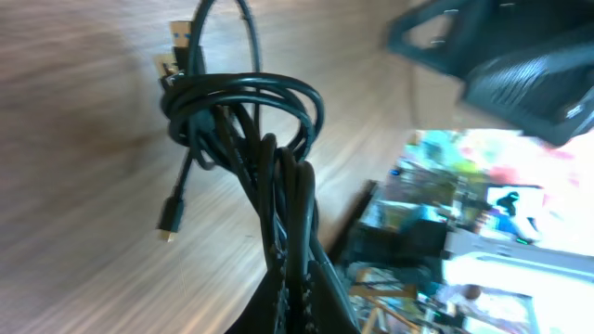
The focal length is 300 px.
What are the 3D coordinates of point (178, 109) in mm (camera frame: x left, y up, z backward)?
(61, 30, -153)

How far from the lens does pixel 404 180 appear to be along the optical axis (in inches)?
103.74

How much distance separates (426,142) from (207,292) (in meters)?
2.468

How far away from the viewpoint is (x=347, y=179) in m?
0.520

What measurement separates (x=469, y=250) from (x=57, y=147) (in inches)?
17.68

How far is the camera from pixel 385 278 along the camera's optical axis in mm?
478

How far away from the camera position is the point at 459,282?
1.335 ft

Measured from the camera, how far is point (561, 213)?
2093 mm

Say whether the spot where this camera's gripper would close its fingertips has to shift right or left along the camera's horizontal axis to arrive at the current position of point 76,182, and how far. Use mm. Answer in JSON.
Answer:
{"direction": "left", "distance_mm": 135}

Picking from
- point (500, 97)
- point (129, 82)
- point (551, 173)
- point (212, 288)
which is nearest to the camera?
point (500, 97)

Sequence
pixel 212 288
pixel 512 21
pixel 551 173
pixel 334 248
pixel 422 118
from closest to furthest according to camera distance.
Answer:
1. pixel 512 21
2. pixel 212 288
3. pixel 334 248
4. pixel 422 118
5. pixel 551 173

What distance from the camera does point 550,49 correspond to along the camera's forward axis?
0.129 metres

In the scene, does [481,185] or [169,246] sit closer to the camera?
[169,246]

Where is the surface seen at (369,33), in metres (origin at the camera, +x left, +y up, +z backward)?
(-0.131, 0.244, -0.544)

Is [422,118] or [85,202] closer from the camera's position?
[85,202]

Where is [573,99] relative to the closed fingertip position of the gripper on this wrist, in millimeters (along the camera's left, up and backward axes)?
(-136, 67, -50)

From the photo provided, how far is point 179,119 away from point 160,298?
16.1 centimetres

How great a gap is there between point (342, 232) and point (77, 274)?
1.311 ft

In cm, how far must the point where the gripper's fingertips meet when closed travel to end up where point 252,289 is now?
26.4

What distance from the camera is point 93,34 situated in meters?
0.183

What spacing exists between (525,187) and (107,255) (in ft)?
8.414

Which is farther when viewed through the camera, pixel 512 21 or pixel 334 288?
pixel 512 21

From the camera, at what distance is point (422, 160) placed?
2524 millimetres

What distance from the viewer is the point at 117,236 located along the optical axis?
8.10 inches

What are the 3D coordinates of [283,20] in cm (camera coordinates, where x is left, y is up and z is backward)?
(1.6, 16.5, -33.6)

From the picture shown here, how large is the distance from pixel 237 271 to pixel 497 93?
27.1cm

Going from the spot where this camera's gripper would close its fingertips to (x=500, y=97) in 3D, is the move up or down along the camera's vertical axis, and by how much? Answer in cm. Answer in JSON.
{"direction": "up", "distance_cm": 6.7}
